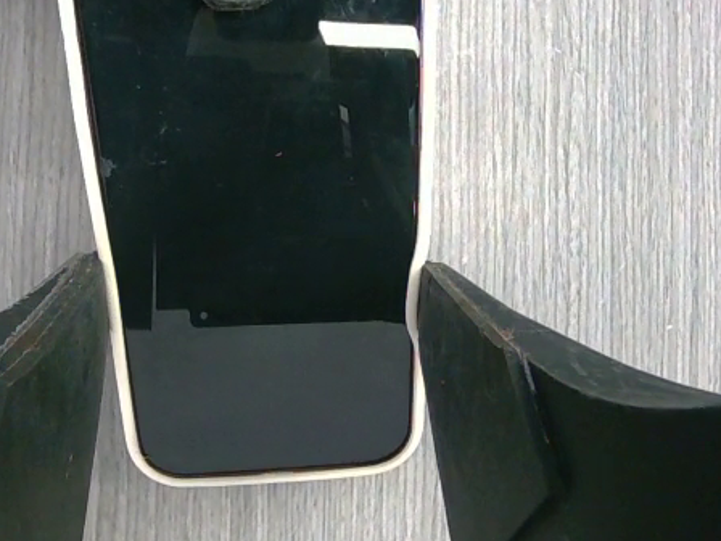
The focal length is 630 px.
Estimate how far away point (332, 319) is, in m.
0.149
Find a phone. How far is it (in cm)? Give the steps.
Pixel: (256, 144)
Endpoints: (83, 166), (431, 139)
Apparent size = sqrt((431 - 83)**2 + (166 - 139)**2) = 349 px
Real size ~ 7.6 cm
Depth = focal length * real size / apparent size = 630 * 7.6 / 349 = 13.7 cm
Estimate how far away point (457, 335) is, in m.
0.116
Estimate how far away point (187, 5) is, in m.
0.128
